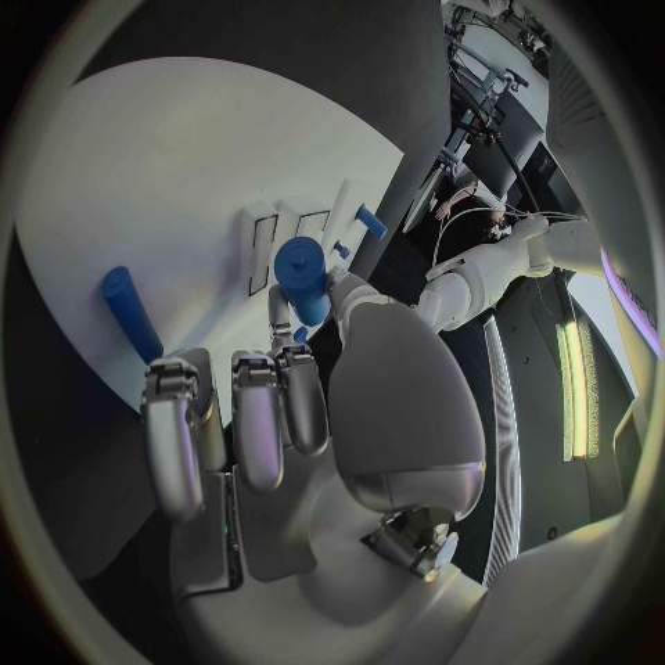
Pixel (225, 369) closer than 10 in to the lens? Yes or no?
yes
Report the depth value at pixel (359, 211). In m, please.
0.218 m
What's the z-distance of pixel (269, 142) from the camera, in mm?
80 mm
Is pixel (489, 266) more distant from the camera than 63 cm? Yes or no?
no
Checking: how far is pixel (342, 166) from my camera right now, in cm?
14.5 cm
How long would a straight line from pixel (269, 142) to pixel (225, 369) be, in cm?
18.2 cm
